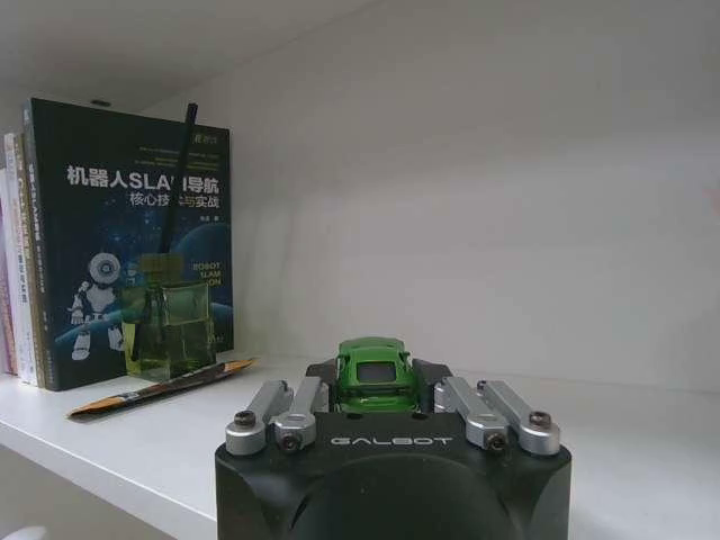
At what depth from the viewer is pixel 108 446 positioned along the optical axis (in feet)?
0.84

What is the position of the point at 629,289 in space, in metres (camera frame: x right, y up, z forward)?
(0.180, -0.010, 0.288)

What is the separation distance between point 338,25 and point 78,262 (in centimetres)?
32.4

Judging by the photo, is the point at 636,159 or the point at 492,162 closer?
the point at 636,159

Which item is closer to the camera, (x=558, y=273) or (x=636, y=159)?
(x=636, y=159)

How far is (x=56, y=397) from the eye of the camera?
0.37 meters

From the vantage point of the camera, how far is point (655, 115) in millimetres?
272

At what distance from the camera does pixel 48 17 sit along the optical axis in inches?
14.77

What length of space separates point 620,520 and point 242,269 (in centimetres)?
43.0

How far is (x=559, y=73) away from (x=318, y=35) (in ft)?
0.75

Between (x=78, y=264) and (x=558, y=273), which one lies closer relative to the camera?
(x=558, y=273)

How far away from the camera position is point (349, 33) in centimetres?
39.8

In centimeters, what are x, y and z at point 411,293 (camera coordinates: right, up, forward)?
(4.8, -1.7, 38.4)

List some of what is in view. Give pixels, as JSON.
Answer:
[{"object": "green toy car", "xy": [374, 372]}]

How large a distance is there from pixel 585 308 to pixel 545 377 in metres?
0.06

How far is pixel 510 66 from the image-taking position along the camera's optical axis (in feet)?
1.05

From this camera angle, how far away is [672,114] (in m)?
0.27

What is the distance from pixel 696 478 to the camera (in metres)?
0.18
